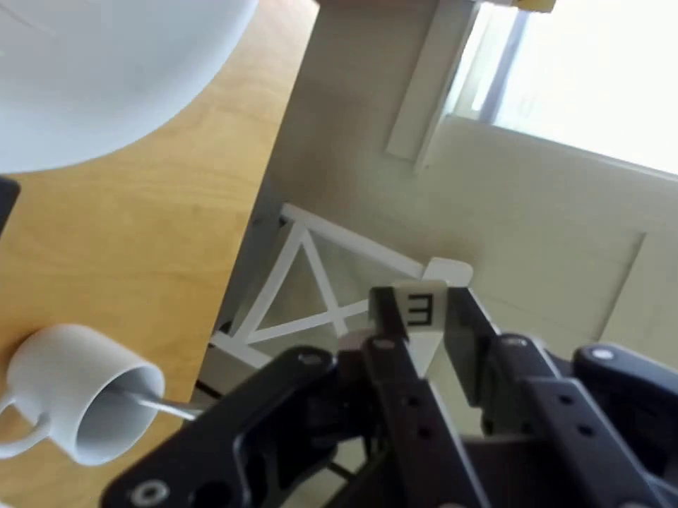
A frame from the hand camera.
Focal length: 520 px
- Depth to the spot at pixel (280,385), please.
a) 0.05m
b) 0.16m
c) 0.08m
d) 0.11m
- d
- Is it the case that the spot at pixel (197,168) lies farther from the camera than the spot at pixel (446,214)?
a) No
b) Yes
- a
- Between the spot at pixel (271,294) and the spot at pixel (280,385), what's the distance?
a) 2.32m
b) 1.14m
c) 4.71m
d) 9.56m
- b
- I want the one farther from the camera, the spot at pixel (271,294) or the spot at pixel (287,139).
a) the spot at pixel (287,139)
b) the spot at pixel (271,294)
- a
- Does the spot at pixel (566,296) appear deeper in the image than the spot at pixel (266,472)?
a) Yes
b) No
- a
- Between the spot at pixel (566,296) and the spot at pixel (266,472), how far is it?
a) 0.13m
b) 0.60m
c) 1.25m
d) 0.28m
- c
